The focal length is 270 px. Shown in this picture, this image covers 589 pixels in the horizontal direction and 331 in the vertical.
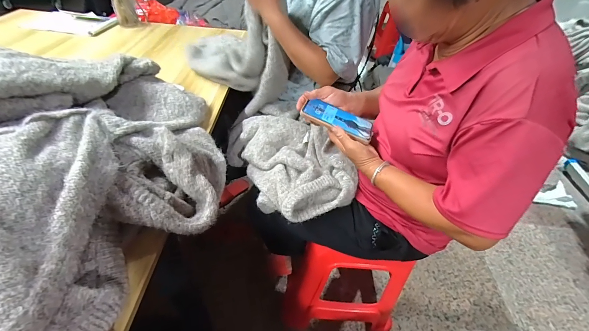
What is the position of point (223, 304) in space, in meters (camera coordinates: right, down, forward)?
(-0.268, 0.526, 1.026)

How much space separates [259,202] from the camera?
622mm

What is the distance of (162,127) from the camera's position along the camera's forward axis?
55.1cm

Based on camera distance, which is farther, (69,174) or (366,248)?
(366,248)

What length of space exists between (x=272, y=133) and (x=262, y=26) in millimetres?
283

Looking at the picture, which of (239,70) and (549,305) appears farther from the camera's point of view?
(549,305)

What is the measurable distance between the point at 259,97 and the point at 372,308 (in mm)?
782

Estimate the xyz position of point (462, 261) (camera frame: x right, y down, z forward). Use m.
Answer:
(0.762, 0.434, 1.233)

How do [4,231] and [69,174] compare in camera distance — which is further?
[69,174]

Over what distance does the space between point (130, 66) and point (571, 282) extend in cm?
184.6

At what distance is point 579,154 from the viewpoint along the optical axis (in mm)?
1725

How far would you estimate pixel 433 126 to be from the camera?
0.46 meters

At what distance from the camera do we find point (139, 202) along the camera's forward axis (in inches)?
16.85

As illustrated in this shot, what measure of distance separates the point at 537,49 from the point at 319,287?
29.78 inches

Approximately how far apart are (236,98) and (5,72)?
975 millimetres

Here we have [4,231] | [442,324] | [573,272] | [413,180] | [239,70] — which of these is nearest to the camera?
[4,231]

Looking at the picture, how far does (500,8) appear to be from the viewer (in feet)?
1.31

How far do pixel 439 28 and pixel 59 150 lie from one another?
1.978 ft

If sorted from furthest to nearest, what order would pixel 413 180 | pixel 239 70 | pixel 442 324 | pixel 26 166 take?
pixel 442 324, pixel 239 70, pixel 413 180, pixel 26 166

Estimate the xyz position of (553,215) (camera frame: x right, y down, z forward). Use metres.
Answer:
(1.383, 0.265, 1.450)

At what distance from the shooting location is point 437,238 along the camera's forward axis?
1.924ft

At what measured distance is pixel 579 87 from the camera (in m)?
1.86

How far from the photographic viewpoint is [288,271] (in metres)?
0.96
